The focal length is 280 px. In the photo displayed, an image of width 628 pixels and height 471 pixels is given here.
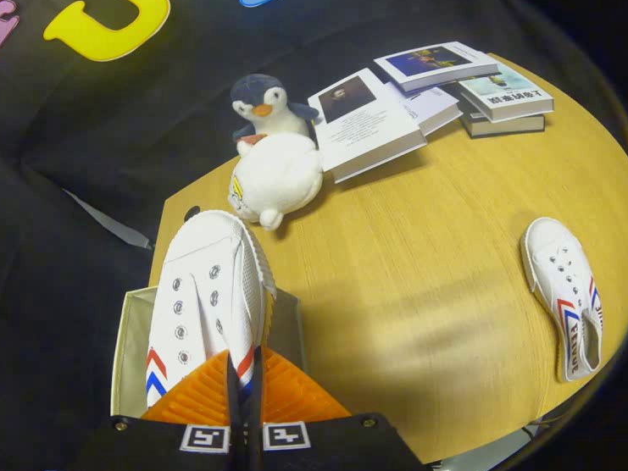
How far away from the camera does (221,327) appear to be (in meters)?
0.13

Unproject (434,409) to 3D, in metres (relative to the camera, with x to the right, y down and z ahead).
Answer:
(0.158, 0.221, 0.239)

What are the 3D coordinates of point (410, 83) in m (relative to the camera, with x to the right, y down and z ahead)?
(0.196, -0.309, 0.413)

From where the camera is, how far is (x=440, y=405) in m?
0.24

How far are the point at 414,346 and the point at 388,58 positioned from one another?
617 millimetres

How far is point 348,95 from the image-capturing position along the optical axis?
0.49 metres

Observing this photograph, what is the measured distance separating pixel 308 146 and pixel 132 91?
1.749ft

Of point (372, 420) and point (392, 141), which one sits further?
point (392, 141)

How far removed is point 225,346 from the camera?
12.6 cm

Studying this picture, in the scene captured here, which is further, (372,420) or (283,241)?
(283,241)

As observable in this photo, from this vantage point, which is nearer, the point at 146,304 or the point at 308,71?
the point at 146,304

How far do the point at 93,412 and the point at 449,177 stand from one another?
115.6cm

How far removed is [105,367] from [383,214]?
0.95 m

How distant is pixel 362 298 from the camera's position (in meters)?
0.36

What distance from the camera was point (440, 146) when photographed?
430 mm

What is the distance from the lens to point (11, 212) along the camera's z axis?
45.5cm

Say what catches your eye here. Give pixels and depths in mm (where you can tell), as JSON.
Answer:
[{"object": "open storage box", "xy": [129, 351], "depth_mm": 273}, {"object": "open book", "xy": [368, 126], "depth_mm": 414}, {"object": "white shoe", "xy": [207, 299]}, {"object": "small penguin plush", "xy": [263, 108], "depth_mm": 439}, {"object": "round white plush toy", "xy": [277, 178], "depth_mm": 426}, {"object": "wooden table", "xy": [414, 265], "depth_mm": 353}]

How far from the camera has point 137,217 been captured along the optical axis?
904 mm
